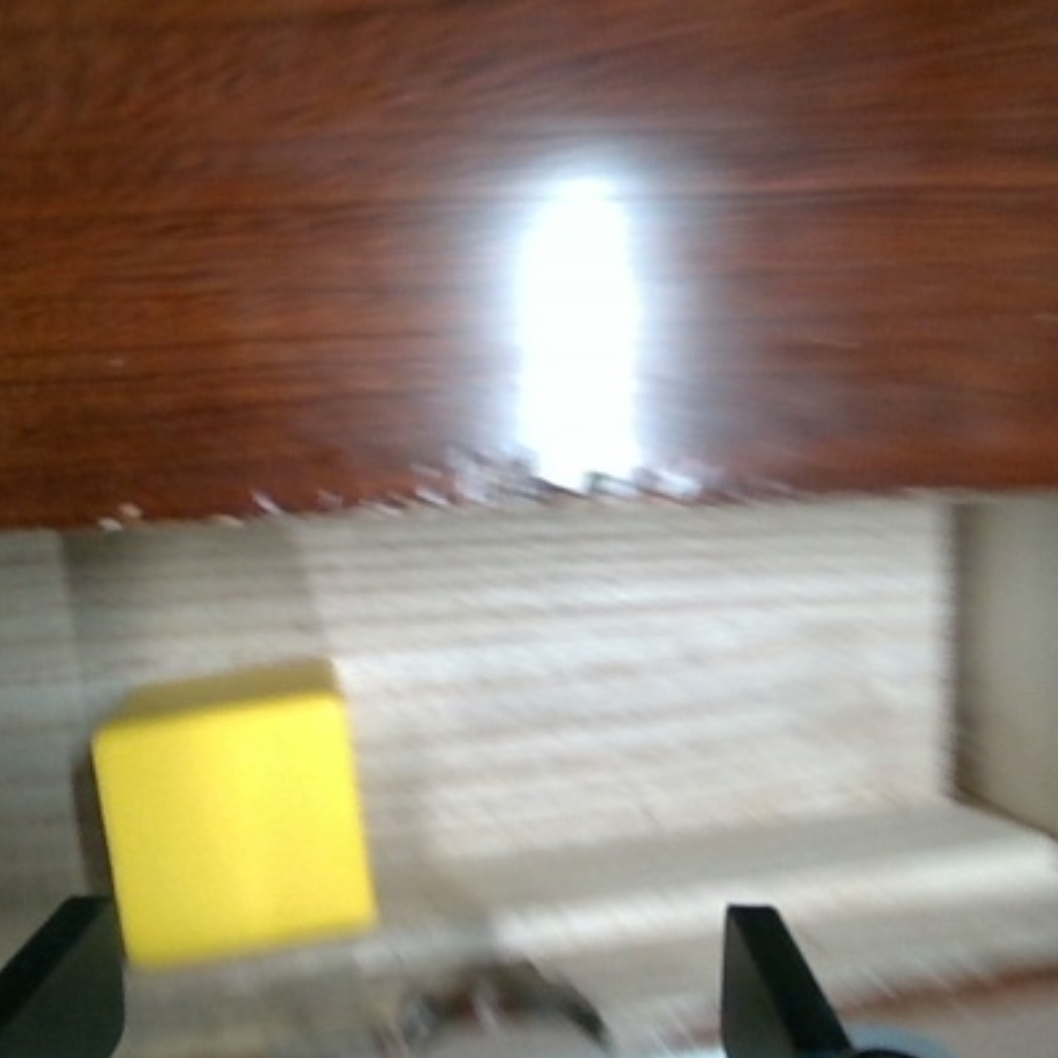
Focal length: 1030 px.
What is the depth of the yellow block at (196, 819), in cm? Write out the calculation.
Actual size ~ 5.0 cm
Opposite edges: (108, 834), (357, 794)
Size in the image = sqrt((357 - 108)**2 + (834 - 794)**2) = 252 px
Depth = focal length * actual size / size in the image = 1030 * 5.0 / 252 = 20.4 cm
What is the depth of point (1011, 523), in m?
0.271
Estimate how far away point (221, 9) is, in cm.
16.3
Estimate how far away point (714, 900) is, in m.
0.237
